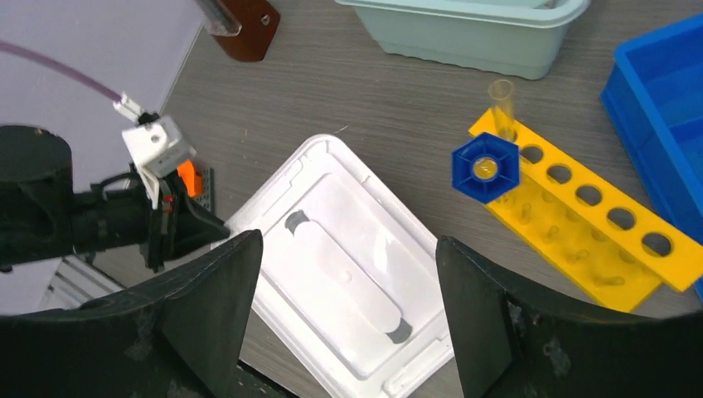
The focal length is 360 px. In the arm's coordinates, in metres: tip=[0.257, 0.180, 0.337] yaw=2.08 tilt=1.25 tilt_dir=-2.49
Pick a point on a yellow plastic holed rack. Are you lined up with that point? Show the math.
Yellow plastic holed rack: at (601, 265)
Where the gripper would land if it went straight down: (450, 298)
Gap right in the picture ~ 0.158 m
Gap up in the picture ~ 0.027 m
Picture right, in the arm's axes = (cos(yaw), sin(yaw)) = (cos(2.08), sin(2.08)) = (-0.487, 0.873)
Picture up, in the arm's axes = (-sin(yaw), cos(yaw)) = (-0.873, -0.487)
Move = gap right * picture right + gap up * picture up = 0.158 * (-0.487, 0.873) + 0.027 * (-0.873, -0.487) = (-0.101, 0.125) m
Target = tip + move = (0.257, 0.180) + (-0.101, 0.125) = (0.156, 0.305) m
Length of the move = sqrt((-0.101)**2 + 0.125**2) = 0.161 m
Lined up (within 0.02 m)? 0.161 >= 0.02, so no
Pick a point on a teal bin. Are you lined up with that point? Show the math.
Teal bin: at (499, 36)
Where the gripper would land if it went straight down: (450, 298)
Gap right in the picture ~ 0.089 m
Gap up in the picture ~ 0.266 m
Picture right, in the arm's axes = (cos(yaw), sin(yaw)) = (cos(2.08), sin(2.08)) = (-0.487, 0.873)
Picture up, in the arm's axes = (-sin(yaw), cos(yaw)) = (-0.873, -0.487)
Move = gap right * picture right + gap up * picture up = 0.089 * (-0.487, 0.873) + 0.266 * (-0.873, -0.487) = (-0.276, -0.052) m
Target = tip + move = (0.257, 0.180) + (-0.276, -0.052) = (-0.019, 0.128) m
Length of the move = sqrt((-0.276)**2 + (-0.052)**2) = 0.281 m
Lined up (within 0.02 m)? 0.281 >= 0.02, so no
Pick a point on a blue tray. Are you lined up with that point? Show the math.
Blue tray: at (667, 148)
Where the gripper would land if it went straight down: (450, 298)
Gap right in the picture ~ 0.213 m
Gap up in the picture ~ 0.118 m
Picture right, in the arm's axes = (cos(yaw), sin(yaw)) = (cos(2.08), sin(2.08)) = (-0.487, 0.873)
Picture up, in the arm's axes = (-sin(yaw), cos(yaw)) = (-0.873, -0.487)
Move = gap right * picture right + gap up * picture up = 0.213 * (-0.487, 0.873) + 0.118 * (-0.873, -0.487) = (-0.207, 0.128) m
Target = tip + move = (0.257, 0.180) + (-0.207, 0.128) = (0.050, 0.308) m
Length of the move = sqrt((-0.207)**2 + 0.128**2) = 0.243 m
Lined up (within 0.02 m)? 0.243 >= 0.02, so no
